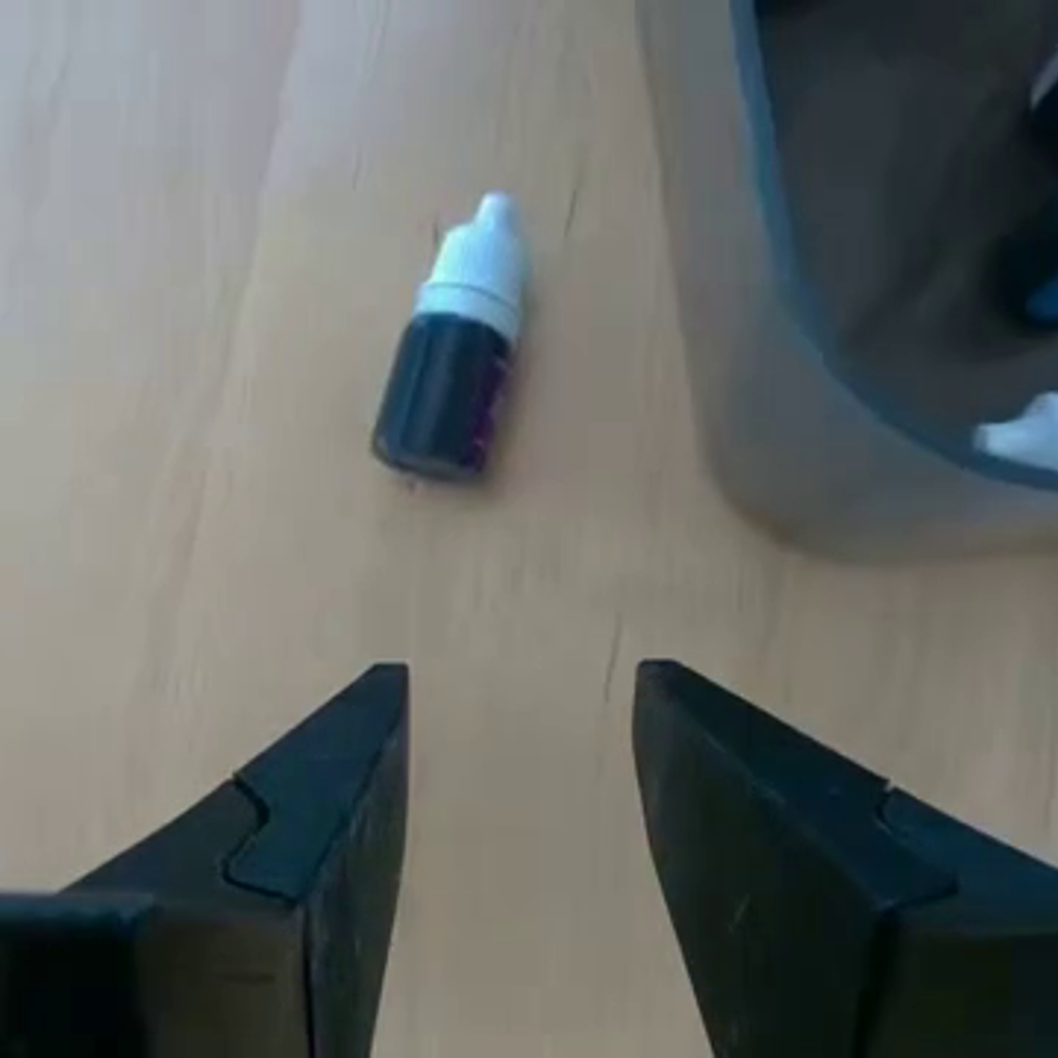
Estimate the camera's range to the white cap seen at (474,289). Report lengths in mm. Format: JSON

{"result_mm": 155}

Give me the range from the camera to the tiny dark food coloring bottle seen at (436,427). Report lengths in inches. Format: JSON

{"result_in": 5.9}

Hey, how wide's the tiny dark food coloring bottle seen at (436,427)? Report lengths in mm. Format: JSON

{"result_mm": 17}

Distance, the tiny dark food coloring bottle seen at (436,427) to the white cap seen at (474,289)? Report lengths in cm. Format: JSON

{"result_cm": 2.4}

